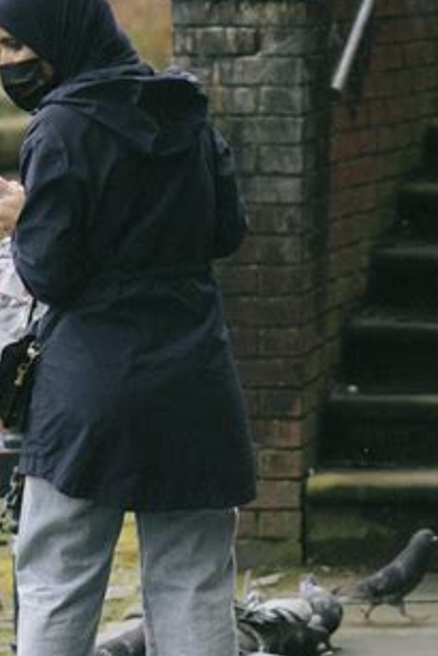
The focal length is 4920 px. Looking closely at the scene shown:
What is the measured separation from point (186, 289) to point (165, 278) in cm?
6

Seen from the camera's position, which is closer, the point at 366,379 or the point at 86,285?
the point at 86,285

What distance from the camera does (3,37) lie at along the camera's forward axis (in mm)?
10532

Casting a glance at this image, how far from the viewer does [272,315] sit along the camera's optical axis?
15550 millimetres

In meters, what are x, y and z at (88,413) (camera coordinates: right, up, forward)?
(-0.27, -0.18, 10.37)

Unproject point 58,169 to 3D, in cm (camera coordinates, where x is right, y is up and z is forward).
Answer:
(-33, 33, 1025)

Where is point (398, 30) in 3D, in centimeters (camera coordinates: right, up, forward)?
(64, 106, 1751)

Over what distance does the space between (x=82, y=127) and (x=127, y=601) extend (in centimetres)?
567

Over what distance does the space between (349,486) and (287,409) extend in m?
0.31

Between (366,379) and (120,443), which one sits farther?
(366,379)

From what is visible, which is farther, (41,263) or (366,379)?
(366,379)

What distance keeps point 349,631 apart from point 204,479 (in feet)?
13.2

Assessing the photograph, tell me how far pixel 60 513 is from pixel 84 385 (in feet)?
0.93

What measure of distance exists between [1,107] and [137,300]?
38.2 metres

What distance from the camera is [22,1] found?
34.0 ft

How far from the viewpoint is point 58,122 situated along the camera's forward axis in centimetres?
1030

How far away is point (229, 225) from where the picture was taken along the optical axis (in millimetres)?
10716

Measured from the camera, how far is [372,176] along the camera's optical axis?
17.1 m

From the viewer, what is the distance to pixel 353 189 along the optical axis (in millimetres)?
16672

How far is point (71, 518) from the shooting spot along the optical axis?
10458 mm

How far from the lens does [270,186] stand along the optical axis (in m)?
15.5
